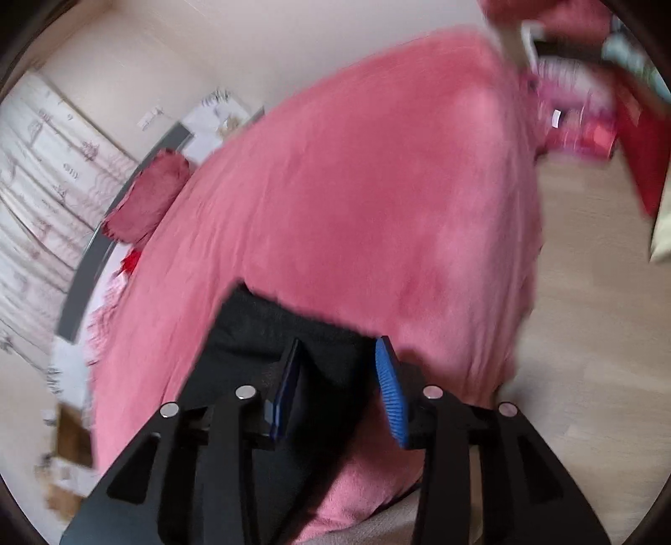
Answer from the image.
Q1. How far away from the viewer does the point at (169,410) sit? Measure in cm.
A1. Close to 6.1 cm.

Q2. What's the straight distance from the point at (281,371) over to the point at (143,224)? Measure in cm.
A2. That's roughly 178.3 cm.

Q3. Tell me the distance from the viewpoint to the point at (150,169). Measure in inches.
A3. The depth is 51.7 in.

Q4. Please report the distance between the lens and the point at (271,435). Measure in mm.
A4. That's 63 mm.

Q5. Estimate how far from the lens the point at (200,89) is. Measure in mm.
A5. Roughly 1481 mm from the viewpoint.

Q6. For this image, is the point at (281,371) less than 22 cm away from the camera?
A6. yep

